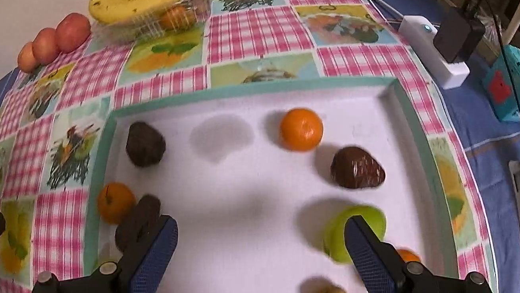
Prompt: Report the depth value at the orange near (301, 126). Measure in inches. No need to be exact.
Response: 7 in

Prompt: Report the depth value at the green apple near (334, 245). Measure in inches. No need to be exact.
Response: 6 in

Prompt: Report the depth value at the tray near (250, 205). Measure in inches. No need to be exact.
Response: 7 in

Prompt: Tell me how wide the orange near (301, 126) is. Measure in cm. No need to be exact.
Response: 3 cm

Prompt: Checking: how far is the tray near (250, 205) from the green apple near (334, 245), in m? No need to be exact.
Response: 0.07 m

